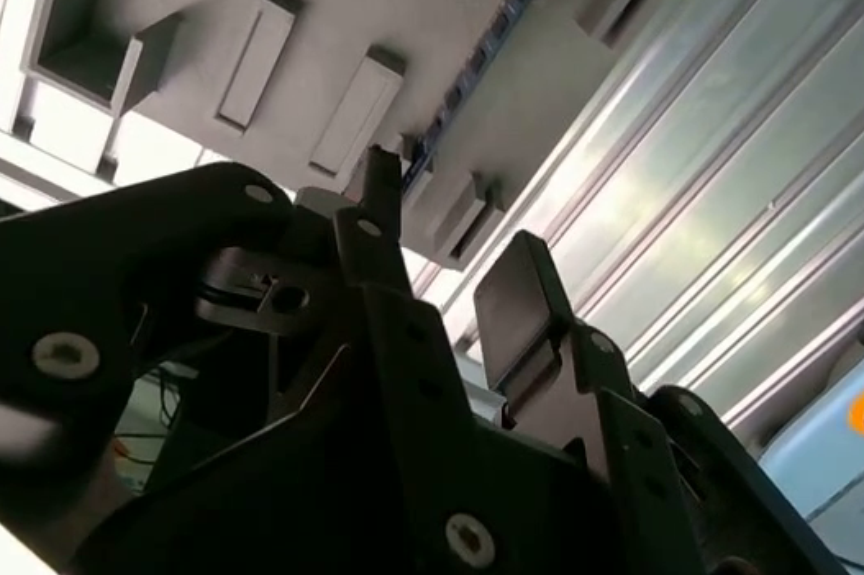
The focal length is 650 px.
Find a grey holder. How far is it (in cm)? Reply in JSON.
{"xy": [110, 72], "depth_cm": 25.8}
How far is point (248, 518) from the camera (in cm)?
6.3
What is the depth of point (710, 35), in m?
0.26
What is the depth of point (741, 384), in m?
0.35
